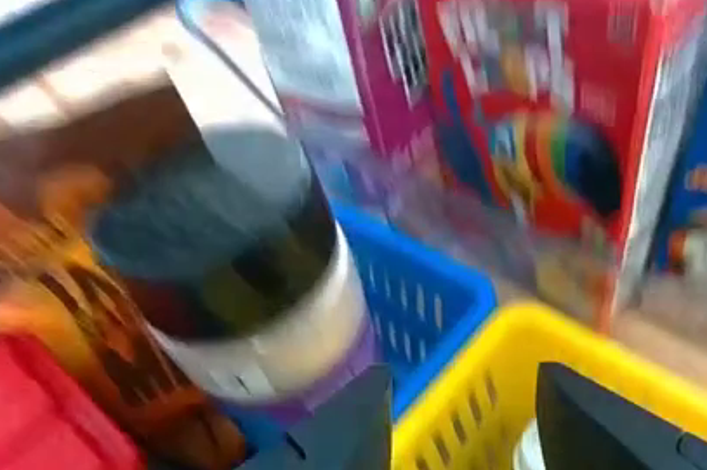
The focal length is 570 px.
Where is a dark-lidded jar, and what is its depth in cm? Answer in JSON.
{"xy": [219, 241], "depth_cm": 9.7}
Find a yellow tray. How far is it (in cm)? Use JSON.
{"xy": [462, 427], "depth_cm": 14.6}
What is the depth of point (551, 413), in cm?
9.6
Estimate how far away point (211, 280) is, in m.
0.097
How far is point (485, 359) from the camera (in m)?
0.142
